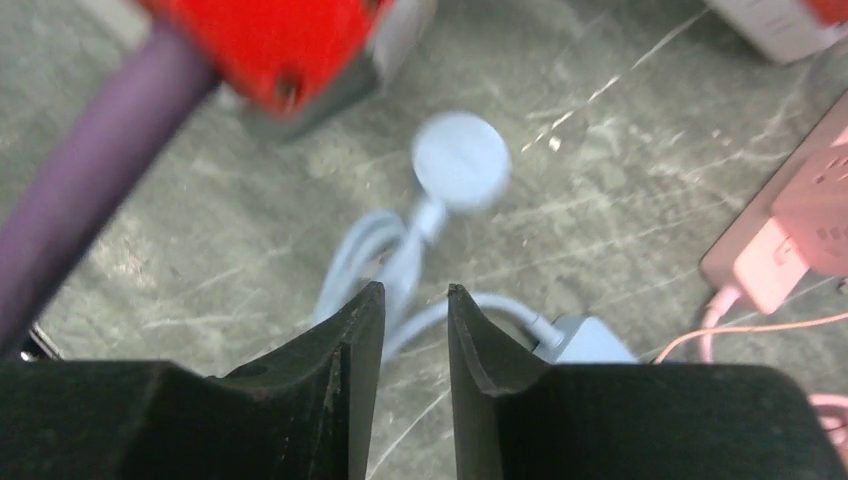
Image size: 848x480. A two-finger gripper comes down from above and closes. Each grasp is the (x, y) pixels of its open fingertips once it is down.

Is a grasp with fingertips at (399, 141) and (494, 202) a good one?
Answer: Yes

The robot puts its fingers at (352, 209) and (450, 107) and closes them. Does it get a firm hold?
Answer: No

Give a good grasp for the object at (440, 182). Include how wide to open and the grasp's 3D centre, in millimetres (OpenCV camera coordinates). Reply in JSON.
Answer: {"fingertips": [[389, 240], [501, 128]], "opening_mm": 86, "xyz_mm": [8, -29, 227]}

